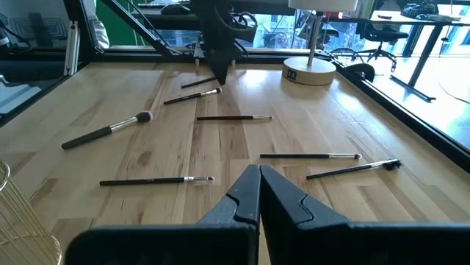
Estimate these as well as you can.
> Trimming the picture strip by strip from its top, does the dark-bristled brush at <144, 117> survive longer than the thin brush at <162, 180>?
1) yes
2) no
2
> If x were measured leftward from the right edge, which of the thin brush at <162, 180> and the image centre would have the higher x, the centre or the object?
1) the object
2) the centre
1
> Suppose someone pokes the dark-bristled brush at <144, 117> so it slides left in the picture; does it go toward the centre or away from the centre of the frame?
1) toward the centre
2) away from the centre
2
